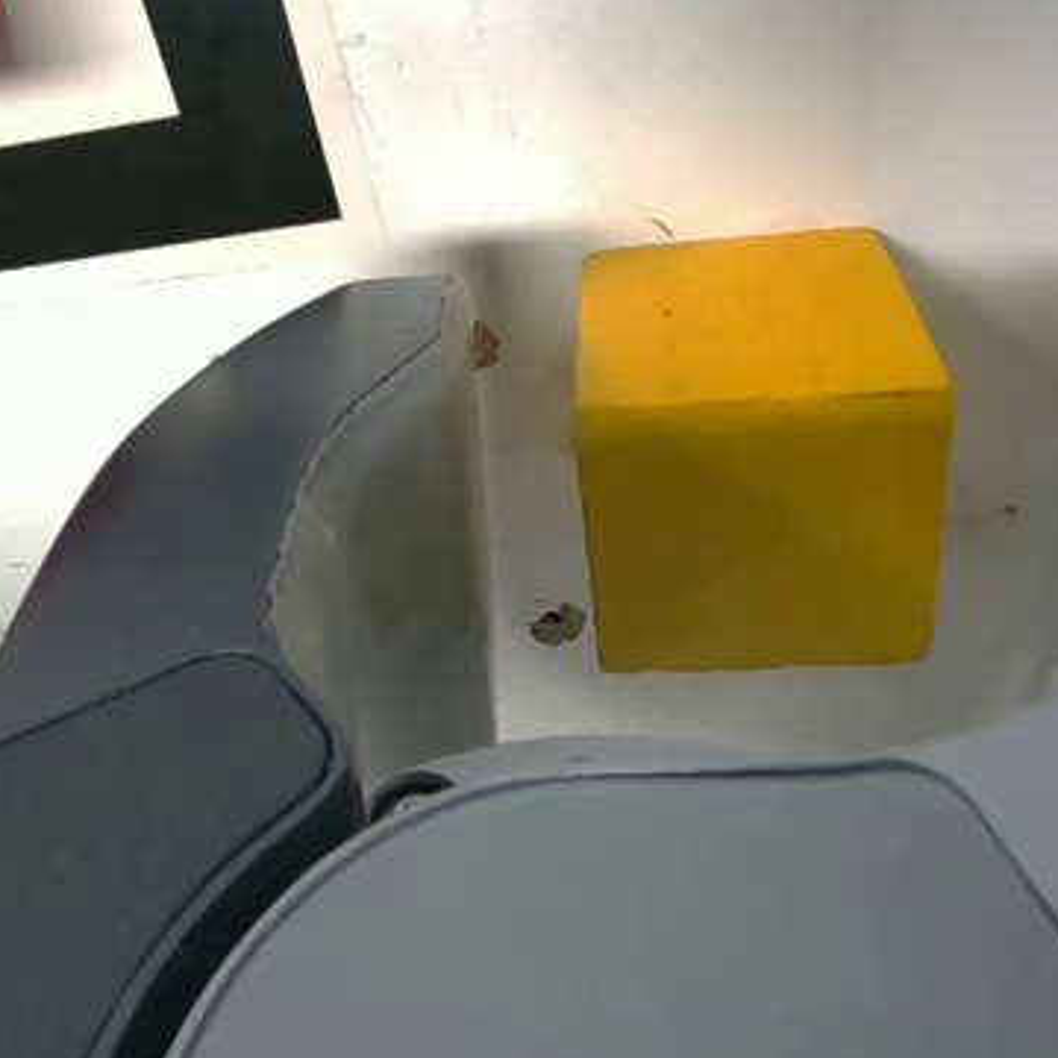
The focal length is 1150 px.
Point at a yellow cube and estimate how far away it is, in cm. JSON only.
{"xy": [762, 377], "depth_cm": 12.0}
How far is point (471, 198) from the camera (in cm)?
15.6
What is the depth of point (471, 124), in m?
0.15
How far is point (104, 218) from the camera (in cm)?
16.5
